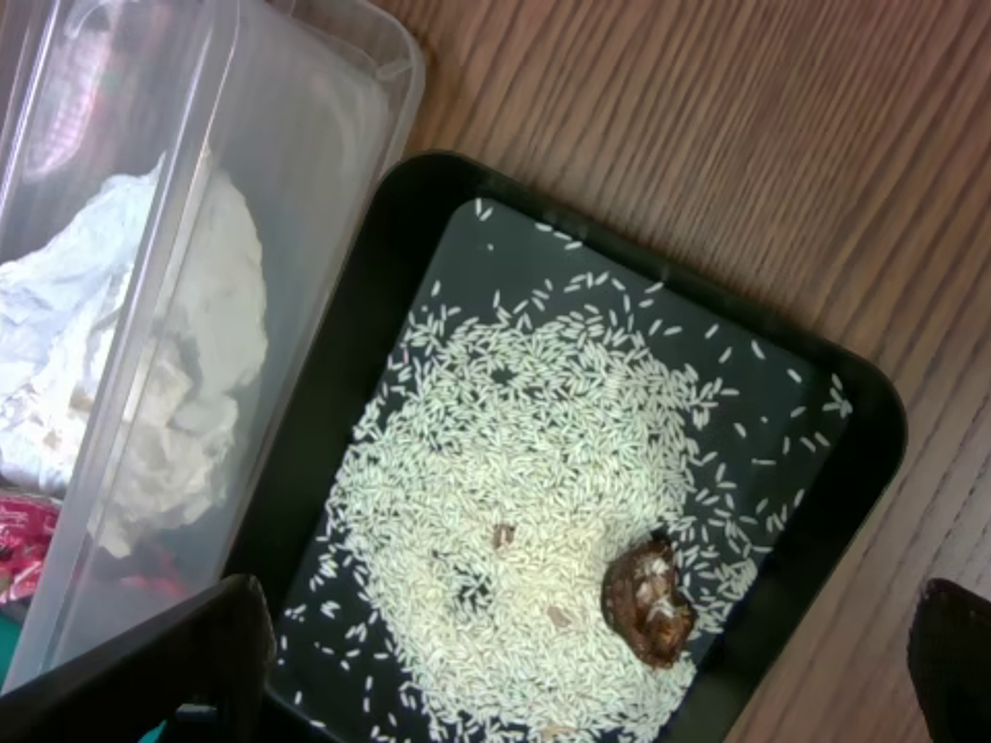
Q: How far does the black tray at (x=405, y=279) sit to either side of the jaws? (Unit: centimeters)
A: Left: 7 centimeters
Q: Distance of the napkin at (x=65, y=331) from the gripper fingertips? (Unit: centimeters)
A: Around 30 centimeters
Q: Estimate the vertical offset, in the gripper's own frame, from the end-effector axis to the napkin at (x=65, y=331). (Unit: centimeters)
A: Down: 3 centimeters
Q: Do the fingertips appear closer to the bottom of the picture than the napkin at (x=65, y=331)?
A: Yes
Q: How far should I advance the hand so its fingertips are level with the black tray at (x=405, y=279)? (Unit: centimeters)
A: Around 18 centimeters
